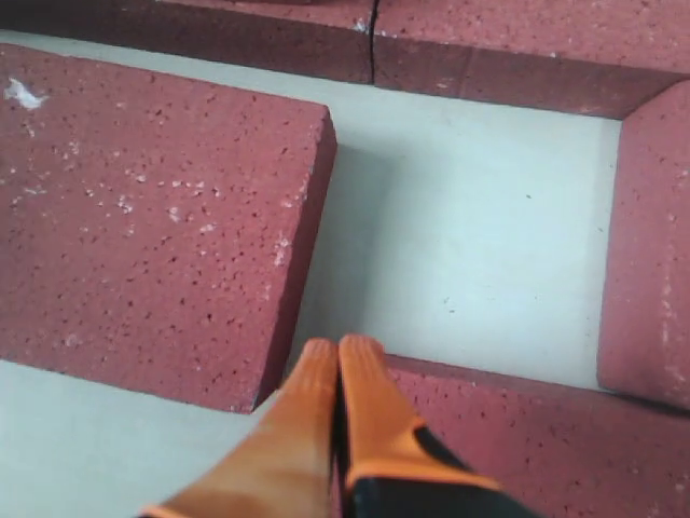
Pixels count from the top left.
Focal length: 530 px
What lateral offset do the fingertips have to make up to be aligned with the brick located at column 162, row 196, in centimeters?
6.6 cm to the left, approximately.
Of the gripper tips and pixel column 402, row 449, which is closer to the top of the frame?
The gripper tips are closer to the top edge than pixel column 402, row 449.
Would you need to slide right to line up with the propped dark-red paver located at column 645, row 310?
Yes
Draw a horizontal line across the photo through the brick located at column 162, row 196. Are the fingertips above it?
No.
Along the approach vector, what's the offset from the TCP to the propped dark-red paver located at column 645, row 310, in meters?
About 0.068 m.
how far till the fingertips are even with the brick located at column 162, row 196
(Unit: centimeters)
Around 9.0 cm forward.
